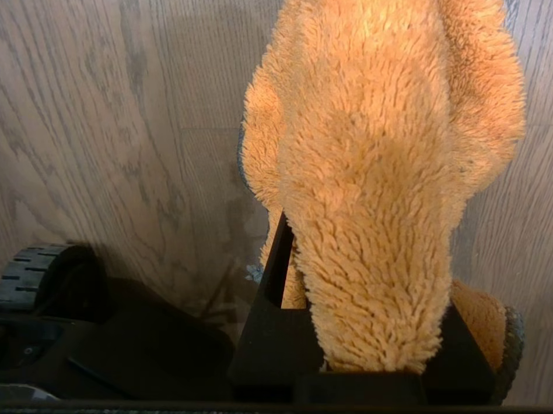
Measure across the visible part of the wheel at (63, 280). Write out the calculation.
True size ≈ 12.9 cm
Edges: (2, 275), (105, 284)
Apparent size = sqrt((105 - 2)^2 + (284 - 275)^2) = 103 px
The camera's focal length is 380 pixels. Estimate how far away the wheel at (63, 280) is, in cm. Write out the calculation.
Distance from the camera = focal length * true size / apparent size = 380 * 12.9 / 103 = 47.6 cm
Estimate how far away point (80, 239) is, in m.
0.53
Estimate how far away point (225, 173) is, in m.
0.48
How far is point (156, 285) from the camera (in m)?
0.56
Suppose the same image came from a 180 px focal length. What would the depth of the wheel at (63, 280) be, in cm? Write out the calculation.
Distance from the camera = focal length * true size / apparent size = 180 * 12.9 / 103 = 22.5 cm
